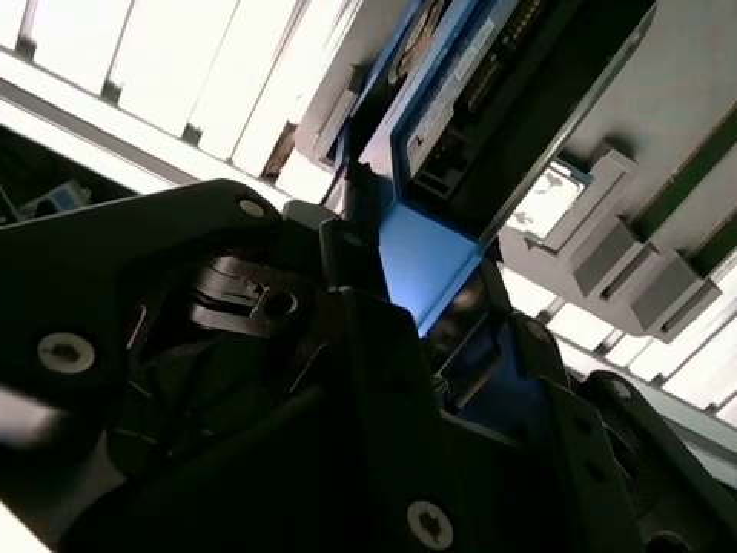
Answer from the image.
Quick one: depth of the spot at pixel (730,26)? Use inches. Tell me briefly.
The distance between the lens and the spot at pixel (730,26) is 9.4 inches.
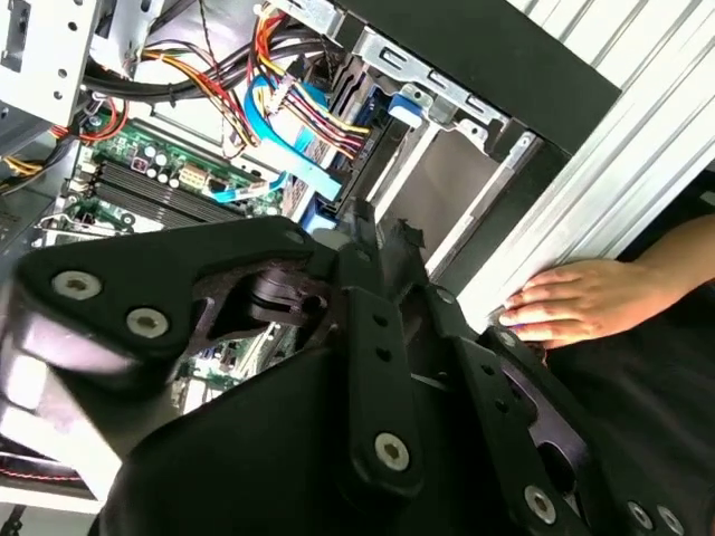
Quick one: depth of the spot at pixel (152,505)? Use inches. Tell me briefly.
The distance between the lens and the spot at pixel (152,505) is 2.0 inches.
